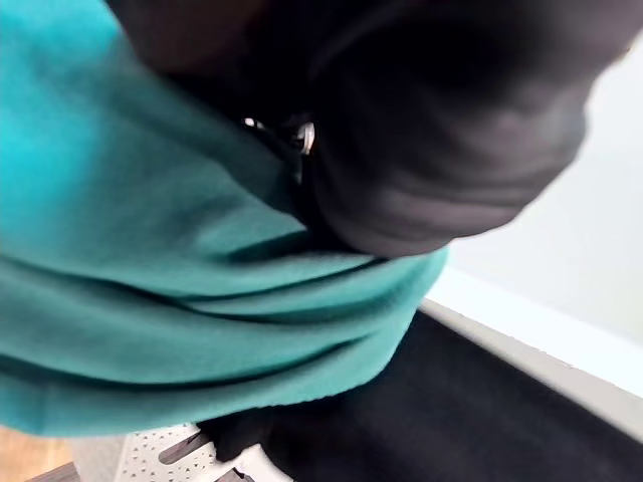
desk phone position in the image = Not in this picture.
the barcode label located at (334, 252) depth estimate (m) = Not visible.
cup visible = No.
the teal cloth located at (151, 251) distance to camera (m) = 0.071
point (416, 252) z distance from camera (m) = 0.076
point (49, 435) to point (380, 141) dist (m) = 0.105
